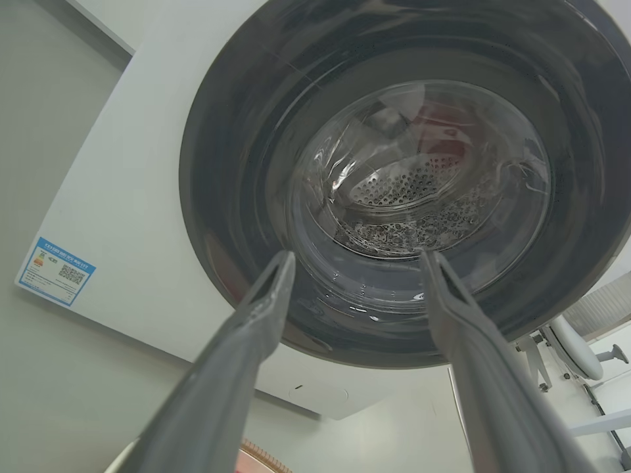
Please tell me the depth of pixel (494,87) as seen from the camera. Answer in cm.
24.6 cm or so.

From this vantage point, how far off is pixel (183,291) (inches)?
It's 16.7 in away.

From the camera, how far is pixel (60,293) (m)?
It's 0.444 m away.

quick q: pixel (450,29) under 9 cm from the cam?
no

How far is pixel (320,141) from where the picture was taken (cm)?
I'd estimate 30.9 cm.

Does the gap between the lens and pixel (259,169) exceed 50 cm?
no

